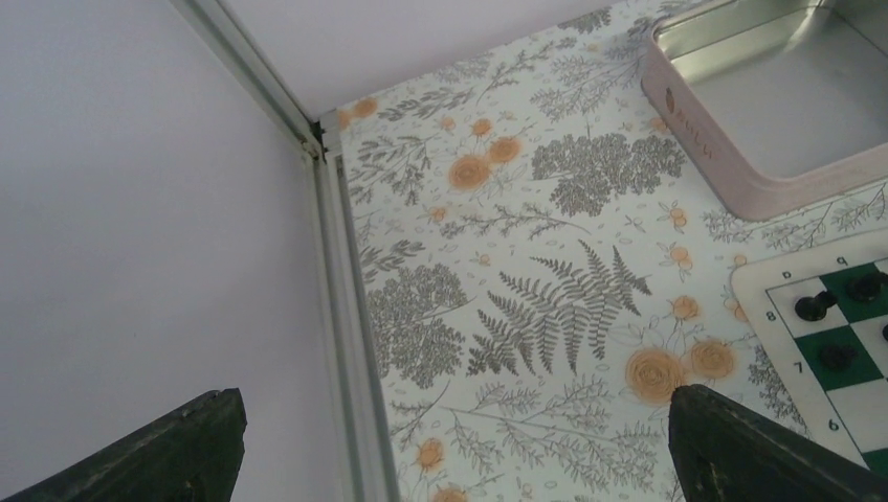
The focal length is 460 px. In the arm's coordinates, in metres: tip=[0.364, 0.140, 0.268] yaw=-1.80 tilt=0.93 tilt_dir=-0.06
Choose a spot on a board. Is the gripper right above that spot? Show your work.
Board: pixel (840, 397)
Where the gripper would land: (540, 462)
Offset right in the image: about 0.195 m
Offset up in the image: about 0.036 m
Image right, in the arm's axes = (cos(yaw), sin(yaw)) = (cos(-1.80), sin(-1.80)) = (-0.227, -0.974)
Image up, in the arm's axes = (-sin(yaw), cos(yaw)) = (0.974, -0.227)
Move = offset right * image right + offset up * image up = 0.195 * (-0.227, -0.974) + 0.036 * (0.974, -0.227) = (-0.009, -0.198) m
Goal = tip + move = (0.364, 0.140) + (-0.009, -0.198) = (0.355, -0.058) m
Length of the move = sqrt((-0.009)^2 + (-0.198)^2) = 0.198 m
Lined up (within 0.02 m)? 0.198 >= 0.02, so no
